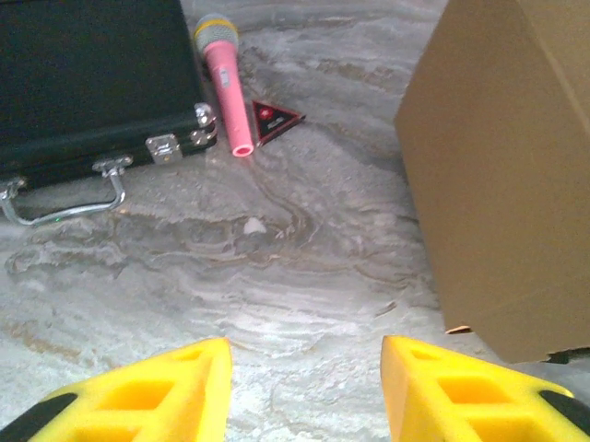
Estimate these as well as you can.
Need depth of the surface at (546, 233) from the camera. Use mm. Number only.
195
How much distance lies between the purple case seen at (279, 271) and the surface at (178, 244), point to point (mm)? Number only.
Not found
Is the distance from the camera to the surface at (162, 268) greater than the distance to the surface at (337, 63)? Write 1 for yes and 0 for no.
0
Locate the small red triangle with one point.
(274, 118)
